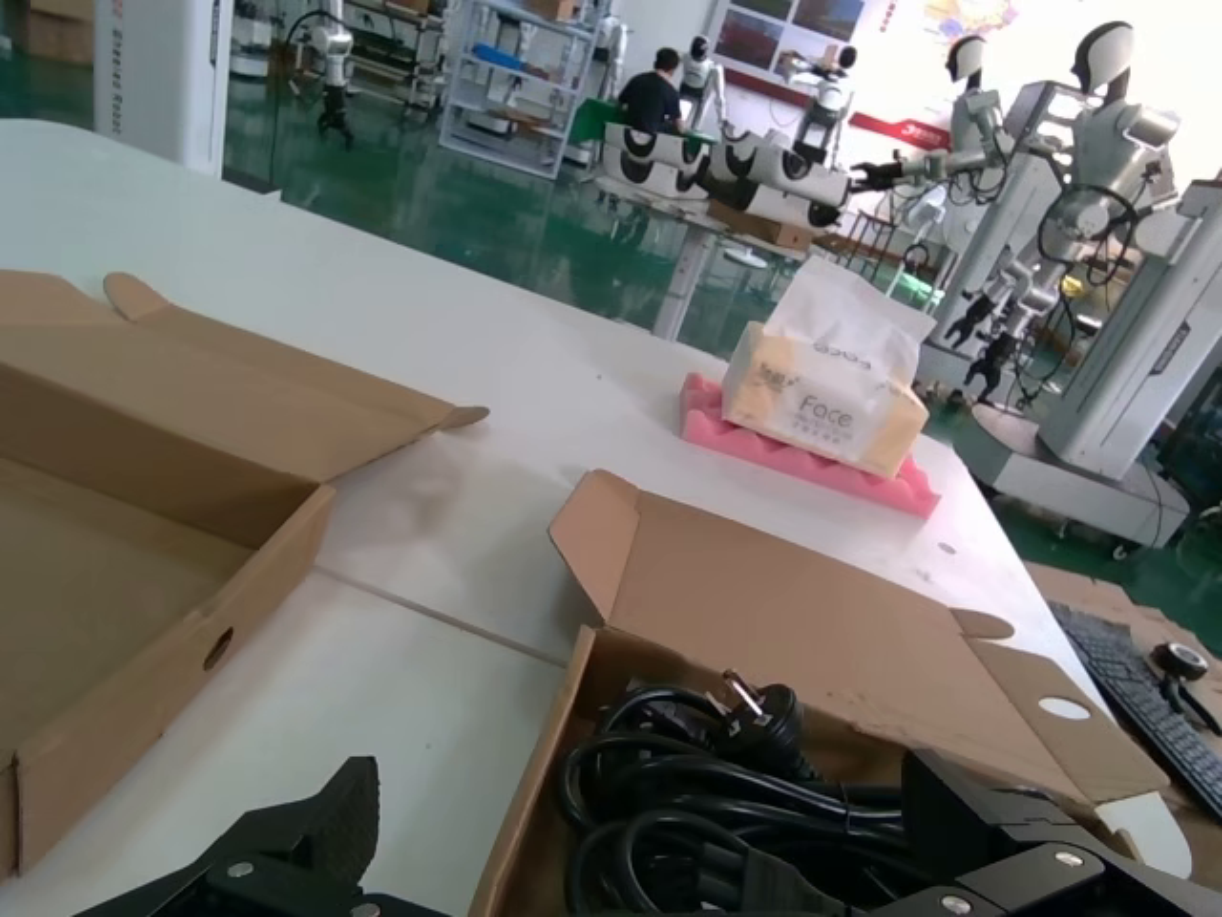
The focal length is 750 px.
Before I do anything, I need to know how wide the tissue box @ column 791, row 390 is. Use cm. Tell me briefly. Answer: Looks like 8.6 cm.
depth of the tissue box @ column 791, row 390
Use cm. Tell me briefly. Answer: About 62.7 cm.
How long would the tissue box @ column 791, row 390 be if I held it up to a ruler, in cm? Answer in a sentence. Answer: It's 16.9 cm long.
